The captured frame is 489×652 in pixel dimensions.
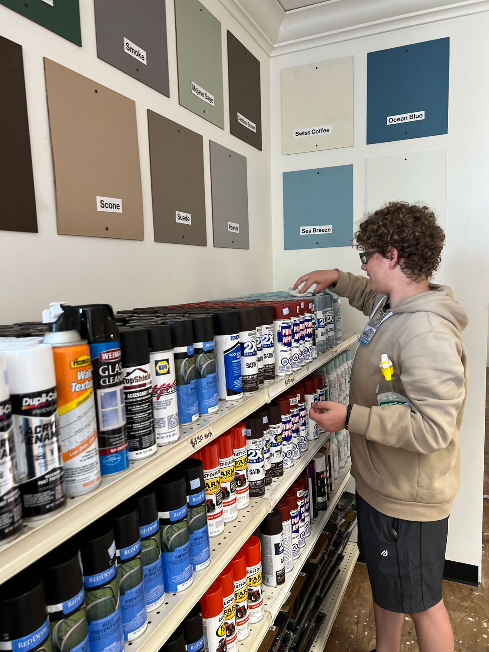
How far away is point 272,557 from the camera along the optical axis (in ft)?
4.83

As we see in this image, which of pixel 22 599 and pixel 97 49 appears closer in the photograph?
pixel 22 599

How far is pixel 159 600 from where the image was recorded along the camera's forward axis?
86cm

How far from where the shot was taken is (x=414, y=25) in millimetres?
2473

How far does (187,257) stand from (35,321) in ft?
2.79

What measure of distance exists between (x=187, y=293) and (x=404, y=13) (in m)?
2.10

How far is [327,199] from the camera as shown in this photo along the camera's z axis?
2760 millimetres

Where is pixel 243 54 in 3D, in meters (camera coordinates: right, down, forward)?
(0.00, -1.53, 2.39)

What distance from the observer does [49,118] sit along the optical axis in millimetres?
1169

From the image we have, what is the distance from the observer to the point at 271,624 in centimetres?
133

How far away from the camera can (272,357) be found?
1337mm

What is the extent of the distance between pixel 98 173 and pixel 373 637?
8.40 feet

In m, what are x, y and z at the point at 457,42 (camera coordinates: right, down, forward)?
(1.21, -1.62, 2.41)

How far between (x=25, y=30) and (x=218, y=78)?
3.86 ft

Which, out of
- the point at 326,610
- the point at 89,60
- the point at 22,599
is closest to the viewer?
the point at 22,599

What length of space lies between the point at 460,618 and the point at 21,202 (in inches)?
115

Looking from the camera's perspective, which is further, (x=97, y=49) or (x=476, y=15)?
(x=476, y=15)

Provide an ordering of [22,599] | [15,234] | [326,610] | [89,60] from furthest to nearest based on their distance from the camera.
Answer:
1. [326,610]
2. [89,60]
3. [15,234]
4. [22,599]

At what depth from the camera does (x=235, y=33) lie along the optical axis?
2.30 meters

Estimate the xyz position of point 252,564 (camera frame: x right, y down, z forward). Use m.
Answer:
(0.03, 0.75, 1.33)

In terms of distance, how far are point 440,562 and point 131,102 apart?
2.10 m

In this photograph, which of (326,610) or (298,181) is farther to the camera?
(298,181)

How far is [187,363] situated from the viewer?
0.92 m
